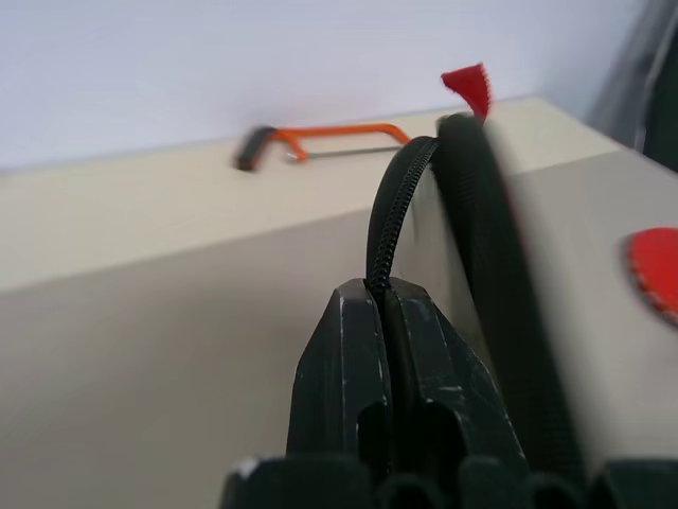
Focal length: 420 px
estimated depth of point (x=449, y=332): 7.1 cm.
further back: point (x=641, y=311) or point (x=385, y=140): Point (x=385, y=140).
depth order point (x=234, y=147) vs point (x=409, y=379) - farther: Point (x=234, y=147).
point (x=409, y=379) ↔ point (x=372, y=383) distance: 0.6 cm.
point (x=573, y=433) z-depth: 7.7 cm.
point (x=641, y=311) to point (x=385, y=140) dist: 34.6 cm.
